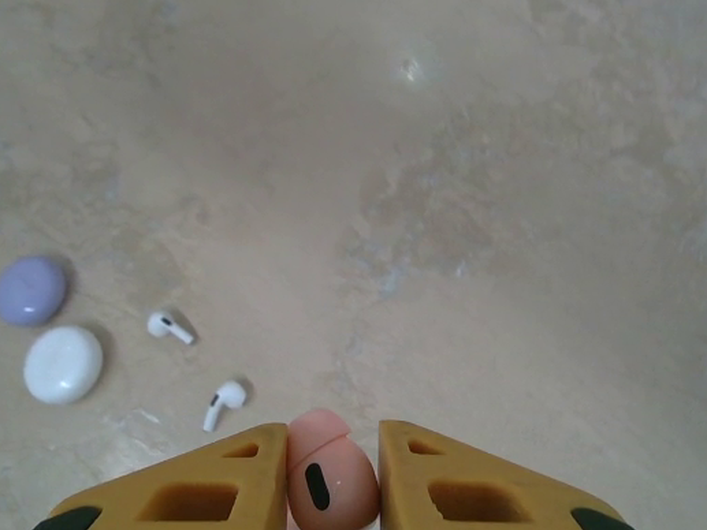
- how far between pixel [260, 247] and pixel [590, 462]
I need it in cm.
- It's about 22.6 centimeters.
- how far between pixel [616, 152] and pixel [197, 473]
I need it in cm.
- It's about 33.6 centimeters.
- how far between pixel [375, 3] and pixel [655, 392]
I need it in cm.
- It's about 33.2 centimeters.
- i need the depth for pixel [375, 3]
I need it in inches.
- Roughly 16.4 inches from the viewpoint.
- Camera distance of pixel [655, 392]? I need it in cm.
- The camera is 28.4 centimeters from pixel [655, 392].
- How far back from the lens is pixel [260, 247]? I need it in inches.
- It's 14.0 inches away.
